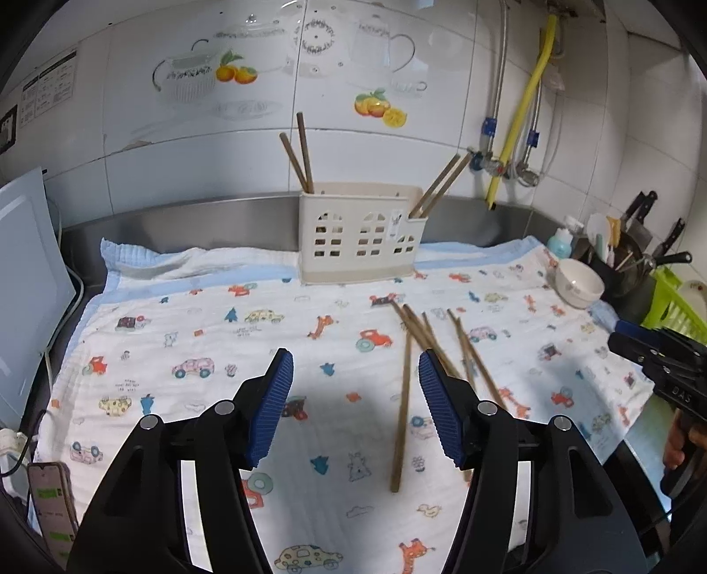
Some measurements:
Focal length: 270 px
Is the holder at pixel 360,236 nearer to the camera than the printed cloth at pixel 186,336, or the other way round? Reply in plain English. It looks like the printed cloth is nearer.
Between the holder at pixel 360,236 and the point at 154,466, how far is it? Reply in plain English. Looks like 36.3 cm.
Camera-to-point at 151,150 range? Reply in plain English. I'd estimate 29.9 cm.
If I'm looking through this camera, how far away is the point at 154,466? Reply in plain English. Close to 4.3 cm.
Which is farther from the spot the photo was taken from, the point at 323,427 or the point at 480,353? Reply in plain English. The point at 480,353, by depth.
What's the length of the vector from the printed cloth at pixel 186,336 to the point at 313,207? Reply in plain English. I get 23.2 cm.
